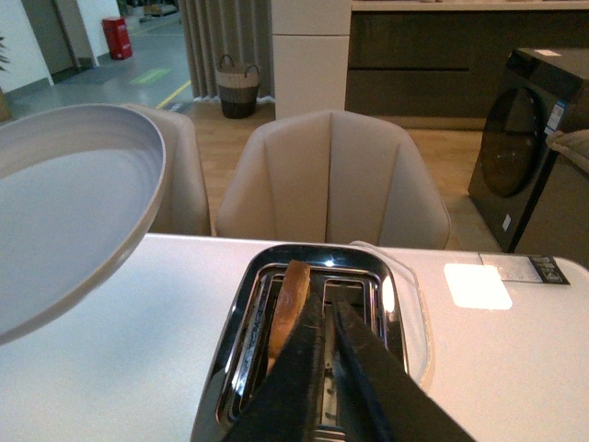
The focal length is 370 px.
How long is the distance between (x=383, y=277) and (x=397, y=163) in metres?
0.49

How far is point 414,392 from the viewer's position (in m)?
0.07

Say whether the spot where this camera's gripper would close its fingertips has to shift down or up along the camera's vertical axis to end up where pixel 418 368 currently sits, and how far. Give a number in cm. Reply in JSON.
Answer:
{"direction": "down", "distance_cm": 17.1}

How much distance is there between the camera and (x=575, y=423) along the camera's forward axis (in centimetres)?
44.0

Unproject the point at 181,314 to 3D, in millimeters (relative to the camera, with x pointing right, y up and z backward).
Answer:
(-177, -140, -575)

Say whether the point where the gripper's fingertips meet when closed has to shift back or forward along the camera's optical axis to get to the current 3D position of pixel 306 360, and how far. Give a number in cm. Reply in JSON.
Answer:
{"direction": "back", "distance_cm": 2.7}

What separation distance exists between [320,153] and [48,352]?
61.9 centimetres

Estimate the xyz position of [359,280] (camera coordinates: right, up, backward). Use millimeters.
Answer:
(64, -55, -363)

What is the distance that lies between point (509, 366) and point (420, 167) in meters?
0.43

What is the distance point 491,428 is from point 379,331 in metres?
0.25

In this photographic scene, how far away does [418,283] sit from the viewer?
2.000 feet

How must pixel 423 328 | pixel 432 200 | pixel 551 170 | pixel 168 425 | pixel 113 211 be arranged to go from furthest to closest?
pixel 551 170 → pixel 432 200 → pixel 423 328 → pixel 168 425 → pixel 113 211

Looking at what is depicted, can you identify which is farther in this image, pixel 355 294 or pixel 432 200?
pixel 432 200

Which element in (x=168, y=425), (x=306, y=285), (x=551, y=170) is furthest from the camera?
(x=551, y=170)

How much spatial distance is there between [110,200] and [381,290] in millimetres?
246

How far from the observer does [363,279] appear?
1.193 ft

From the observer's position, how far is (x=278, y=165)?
81.2 cm

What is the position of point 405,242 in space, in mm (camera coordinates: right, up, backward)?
(244, -38, -807)

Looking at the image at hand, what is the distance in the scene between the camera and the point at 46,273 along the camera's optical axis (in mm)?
216

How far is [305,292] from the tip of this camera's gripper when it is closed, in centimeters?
21.6

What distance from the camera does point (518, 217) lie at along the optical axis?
5.557 feet

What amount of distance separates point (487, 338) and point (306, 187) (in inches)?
18.70

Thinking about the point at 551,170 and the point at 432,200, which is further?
the point at 551,170

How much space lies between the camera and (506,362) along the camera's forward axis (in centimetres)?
50.3

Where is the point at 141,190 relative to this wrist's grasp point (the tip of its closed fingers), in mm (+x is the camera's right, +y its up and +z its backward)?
(-113, 47, -150)

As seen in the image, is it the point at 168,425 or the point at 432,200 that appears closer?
the point at 168,425

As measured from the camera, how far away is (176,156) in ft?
2.79
